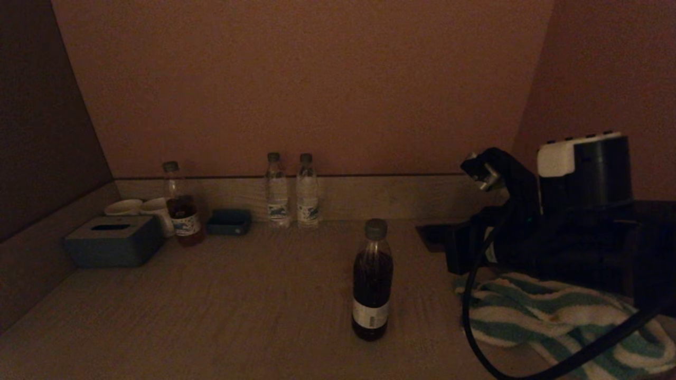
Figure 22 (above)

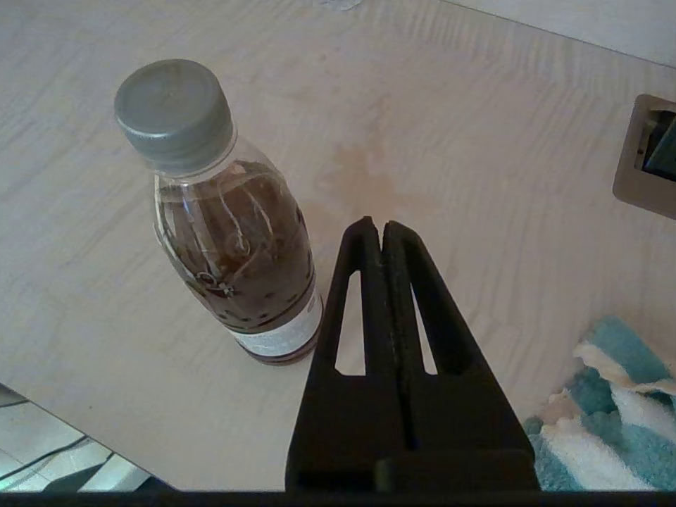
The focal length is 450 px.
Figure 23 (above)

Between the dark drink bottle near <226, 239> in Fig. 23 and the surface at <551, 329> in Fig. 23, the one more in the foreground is the dark drink bottle near <226, 239> in Fig. 23.
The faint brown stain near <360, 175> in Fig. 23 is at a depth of 39 centimetres.
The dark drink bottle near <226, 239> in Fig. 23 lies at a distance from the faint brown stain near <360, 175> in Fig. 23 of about 23 centimetres.
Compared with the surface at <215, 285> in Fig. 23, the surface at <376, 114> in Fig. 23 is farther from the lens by 22 centimetres.
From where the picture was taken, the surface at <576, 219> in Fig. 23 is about 36 centimetres away.
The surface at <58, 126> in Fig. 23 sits 43 centimetres from the camera.
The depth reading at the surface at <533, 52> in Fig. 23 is 44 centimetres.
